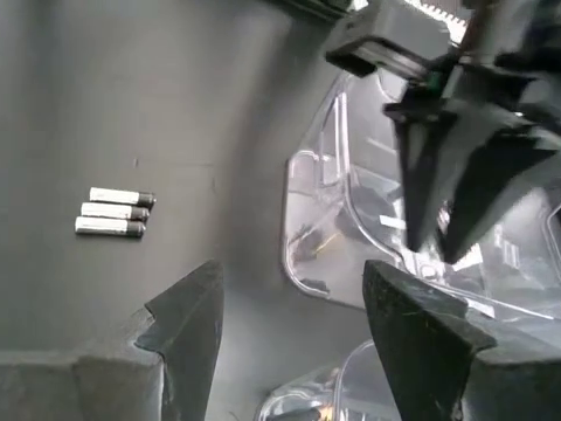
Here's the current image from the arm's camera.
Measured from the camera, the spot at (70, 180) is 264mm away.
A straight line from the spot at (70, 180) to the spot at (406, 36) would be 237mm long.
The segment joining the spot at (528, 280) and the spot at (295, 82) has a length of 345mm.
